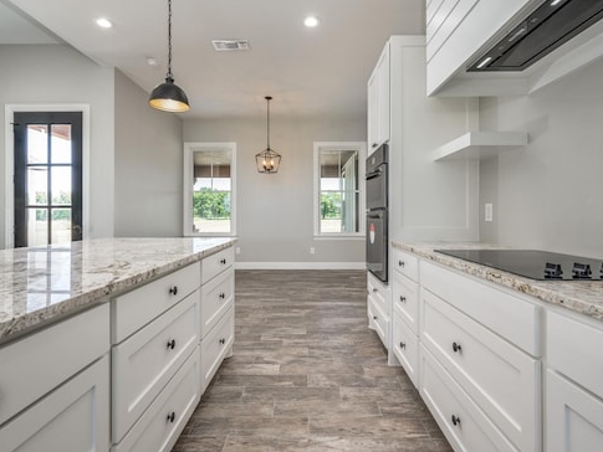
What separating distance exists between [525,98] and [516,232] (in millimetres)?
767

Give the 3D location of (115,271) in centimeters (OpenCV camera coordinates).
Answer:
(-61, 15, 104)

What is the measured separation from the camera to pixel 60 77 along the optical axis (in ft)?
11.9

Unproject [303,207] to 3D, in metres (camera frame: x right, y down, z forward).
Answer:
(0.05, -0.35, 5.88)

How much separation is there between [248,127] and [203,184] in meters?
1.39

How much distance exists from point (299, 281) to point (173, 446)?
351 cm

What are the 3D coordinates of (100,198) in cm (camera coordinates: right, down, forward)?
(-240, -34, 375)

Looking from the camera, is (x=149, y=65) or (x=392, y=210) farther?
(x=149, y=65)

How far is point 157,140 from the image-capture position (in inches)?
192

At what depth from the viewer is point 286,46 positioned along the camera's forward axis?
3181 millimetres

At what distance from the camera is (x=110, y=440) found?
36.2 inches

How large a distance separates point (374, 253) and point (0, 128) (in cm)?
447

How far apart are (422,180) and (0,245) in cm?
466

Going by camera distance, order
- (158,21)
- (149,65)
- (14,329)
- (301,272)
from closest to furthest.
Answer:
(14,329), (158,21), (149,65), (301,272)

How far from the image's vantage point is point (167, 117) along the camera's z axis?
16.9 ft

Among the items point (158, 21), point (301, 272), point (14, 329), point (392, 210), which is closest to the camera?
point (14, 329)

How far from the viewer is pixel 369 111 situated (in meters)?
2.81

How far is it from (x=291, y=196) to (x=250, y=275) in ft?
5.30

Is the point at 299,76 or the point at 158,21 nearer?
the point at 158,21

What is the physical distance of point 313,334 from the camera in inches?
108

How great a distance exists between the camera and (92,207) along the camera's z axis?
376 centimetres

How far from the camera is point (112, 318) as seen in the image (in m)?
0.90

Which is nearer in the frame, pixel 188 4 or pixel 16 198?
pixel 188 4
